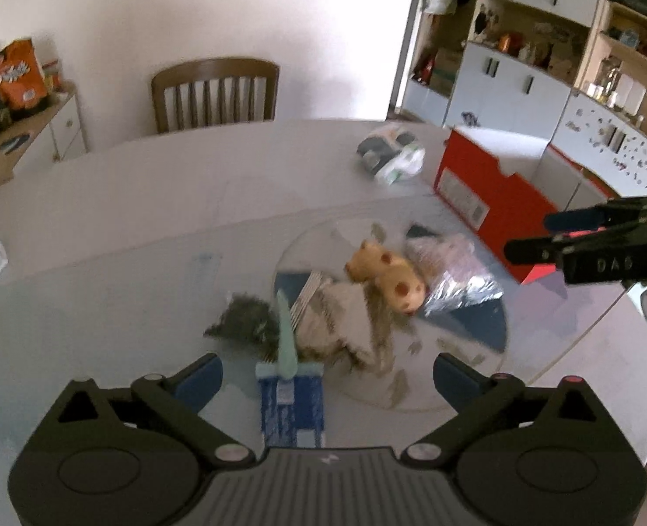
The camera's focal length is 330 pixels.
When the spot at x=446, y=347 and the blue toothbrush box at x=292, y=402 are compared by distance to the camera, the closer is the blue toothbrush box at x=292, y=402.
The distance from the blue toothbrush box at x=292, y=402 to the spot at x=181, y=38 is 1174 mm.
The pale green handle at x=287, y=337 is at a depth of 251 mm.
